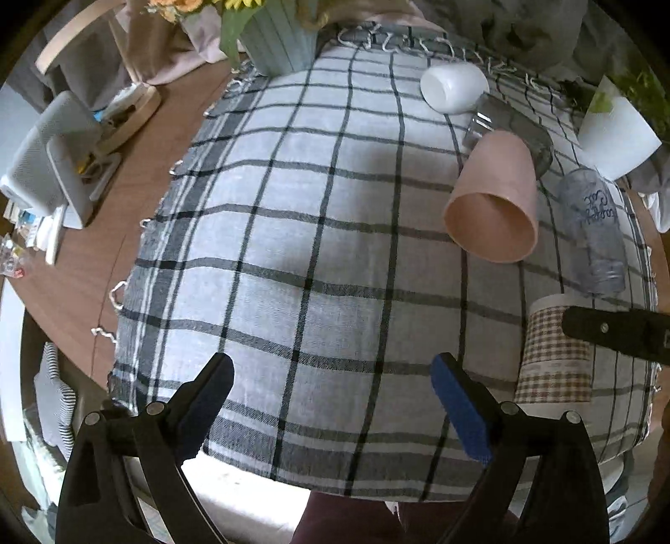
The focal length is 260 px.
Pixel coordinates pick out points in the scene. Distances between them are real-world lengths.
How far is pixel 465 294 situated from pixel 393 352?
0.072m

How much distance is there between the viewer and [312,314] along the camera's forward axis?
0.603ft

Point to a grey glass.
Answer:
(519, 129)

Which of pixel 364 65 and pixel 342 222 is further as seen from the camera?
pixel 364 65

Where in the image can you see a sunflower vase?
(278, 40)

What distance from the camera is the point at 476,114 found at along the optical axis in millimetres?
179

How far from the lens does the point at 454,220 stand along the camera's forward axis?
0.588ft

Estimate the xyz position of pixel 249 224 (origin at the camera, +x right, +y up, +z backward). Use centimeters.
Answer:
(-7.1, 5.1, -20.9)

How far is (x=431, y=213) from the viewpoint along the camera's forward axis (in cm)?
20.1

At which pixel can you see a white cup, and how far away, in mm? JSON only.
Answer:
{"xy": [454, 87], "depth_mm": 194}

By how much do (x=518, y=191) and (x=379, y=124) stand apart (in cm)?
17.1

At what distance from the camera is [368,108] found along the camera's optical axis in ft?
0.805

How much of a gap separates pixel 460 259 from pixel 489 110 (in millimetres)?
160

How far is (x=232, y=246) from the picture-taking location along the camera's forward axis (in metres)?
0.204

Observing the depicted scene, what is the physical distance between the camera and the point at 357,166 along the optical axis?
0.218 metres

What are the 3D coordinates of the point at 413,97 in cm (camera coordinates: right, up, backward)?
(10.4, 23.6, -25.1)

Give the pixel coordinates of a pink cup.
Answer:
(494,201)

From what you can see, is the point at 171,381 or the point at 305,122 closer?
the point at 171,381

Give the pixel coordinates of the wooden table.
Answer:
[104, 234]

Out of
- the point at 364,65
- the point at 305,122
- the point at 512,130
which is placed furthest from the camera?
the point at 364,65

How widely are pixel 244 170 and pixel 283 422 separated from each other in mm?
226

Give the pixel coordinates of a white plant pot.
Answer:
[616,129]

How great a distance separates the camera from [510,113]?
17.3cm
